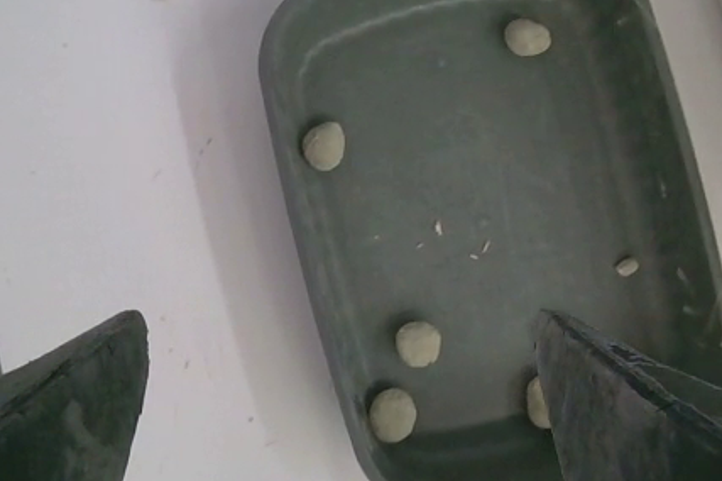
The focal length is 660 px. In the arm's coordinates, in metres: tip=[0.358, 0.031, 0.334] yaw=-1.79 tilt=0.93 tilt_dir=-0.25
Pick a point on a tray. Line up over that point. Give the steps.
Tray: at (481, 126)
Going straight down, the gripper lands at: (334, 294)
Offset right in the image ≈ 0.108 m
Offset up in the image ≈ 0.118 m
Image right, in the arm's axes = (cos(yaw), sin(yaw)) = (cos(-1.79), sin(-1.79)) = (-0.217, -0.976)
Image up, in the arm's axes = (-sin(yaw), cos(yaw)) = (0.976, -0.217)
Move = offset right · image right + offset up · image up = 0.108 · (-0.217, -0.976) + 0.118 · (0.976, -0.217) = (0.092, -0.131) m
Target = tip + move = (0.358, 0.031) + (0.092, -0.131) = (0.450, -0.100) m
Length of the move = √(0.092² + (-0.131)²) = 0.160 m
Lined up already (within 0.02 m)? 0.160 ≥ 0.02, so no
